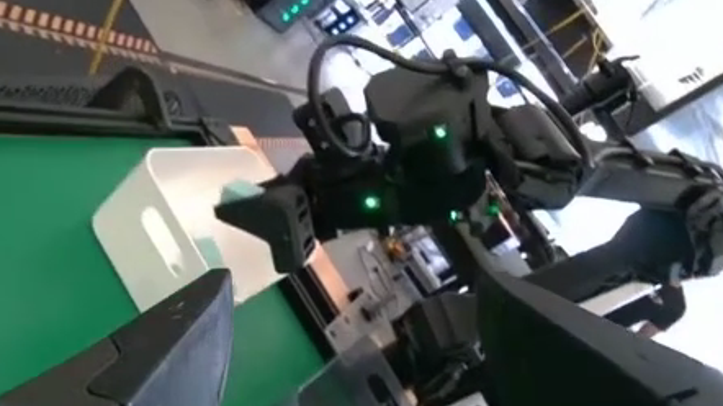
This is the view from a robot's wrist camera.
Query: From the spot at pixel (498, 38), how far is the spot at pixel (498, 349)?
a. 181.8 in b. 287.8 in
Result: a.
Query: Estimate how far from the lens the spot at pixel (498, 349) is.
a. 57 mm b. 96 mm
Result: b.
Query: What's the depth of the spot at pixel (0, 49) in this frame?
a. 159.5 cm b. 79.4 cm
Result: a.
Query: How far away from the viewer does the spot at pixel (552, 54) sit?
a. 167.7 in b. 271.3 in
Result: a.
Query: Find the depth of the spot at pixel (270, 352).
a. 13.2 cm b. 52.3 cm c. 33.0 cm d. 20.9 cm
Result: b.
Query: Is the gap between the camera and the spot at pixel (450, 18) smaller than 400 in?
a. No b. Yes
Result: b.
